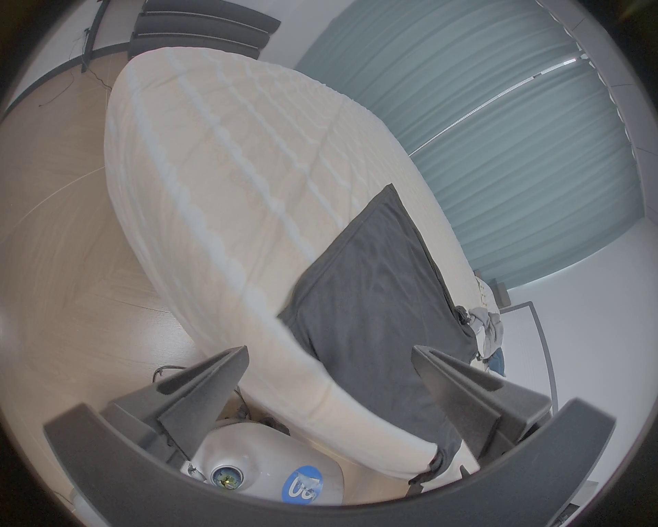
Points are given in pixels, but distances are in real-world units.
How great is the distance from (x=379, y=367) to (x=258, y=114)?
15.28 inches

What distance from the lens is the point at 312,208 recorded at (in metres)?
0.212

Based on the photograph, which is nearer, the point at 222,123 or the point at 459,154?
the point at 222,123

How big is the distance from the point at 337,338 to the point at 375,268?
11.0cm

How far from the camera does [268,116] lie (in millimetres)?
221

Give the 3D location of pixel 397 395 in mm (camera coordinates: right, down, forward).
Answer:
(93, 178, 198)

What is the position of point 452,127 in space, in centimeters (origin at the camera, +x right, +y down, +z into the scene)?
(101.6, -111.0, 104.1)

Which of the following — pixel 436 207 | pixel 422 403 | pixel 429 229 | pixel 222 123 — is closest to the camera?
pixel 222 123

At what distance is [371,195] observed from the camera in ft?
1.104

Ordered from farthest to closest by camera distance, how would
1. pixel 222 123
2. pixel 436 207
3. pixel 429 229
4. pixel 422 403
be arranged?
1. pixel 436 207
2. pixel 429 229
3. pixel 422 403
4. pixel 222 123

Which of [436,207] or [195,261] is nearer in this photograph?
[195,261]

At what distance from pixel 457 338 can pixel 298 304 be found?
19.49 inches

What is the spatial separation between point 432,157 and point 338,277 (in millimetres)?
1685

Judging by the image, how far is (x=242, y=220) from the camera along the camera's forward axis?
0.150 metres

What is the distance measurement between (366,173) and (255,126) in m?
0.251

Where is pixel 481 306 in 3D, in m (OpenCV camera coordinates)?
(1.084, 0.300, 1.003)

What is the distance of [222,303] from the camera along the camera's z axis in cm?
13.1

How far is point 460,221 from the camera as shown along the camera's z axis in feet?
4.666

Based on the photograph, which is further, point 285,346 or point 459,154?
point 459,154

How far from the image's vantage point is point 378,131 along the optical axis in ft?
2.386

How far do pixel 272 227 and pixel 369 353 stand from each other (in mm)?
172

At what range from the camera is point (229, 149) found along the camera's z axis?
15.9 centimetres

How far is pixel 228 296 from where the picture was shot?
13.1 centimetres
